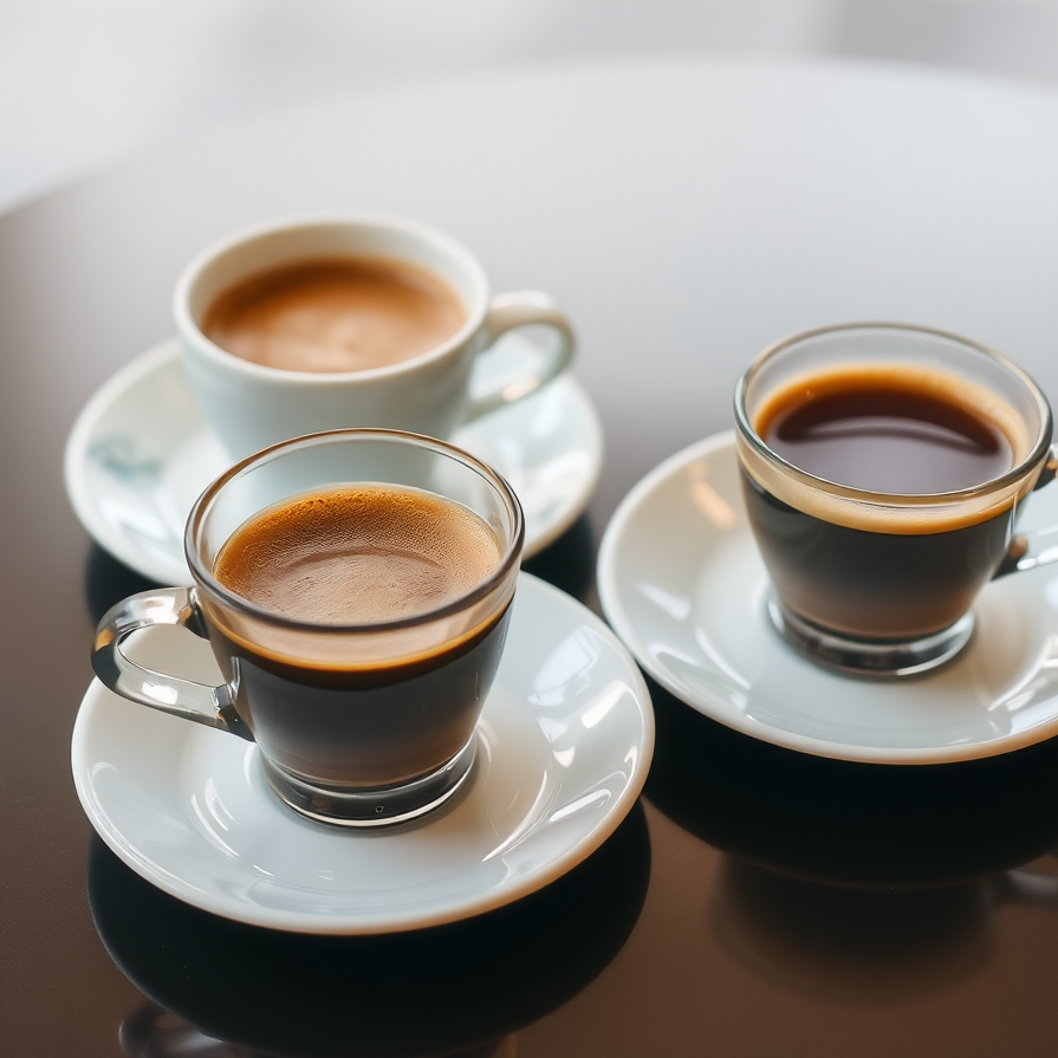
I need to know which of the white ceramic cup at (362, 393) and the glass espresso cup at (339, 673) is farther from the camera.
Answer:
white ceramic cup
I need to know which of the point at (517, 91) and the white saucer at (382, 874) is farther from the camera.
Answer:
point at (517, 91)
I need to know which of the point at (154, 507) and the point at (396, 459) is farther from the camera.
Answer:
point at (154, 507)
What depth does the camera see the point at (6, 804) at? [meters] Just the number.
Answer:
0.45
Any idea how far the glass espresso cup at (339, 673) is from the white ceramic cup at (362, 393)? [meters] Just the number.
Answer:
0.11
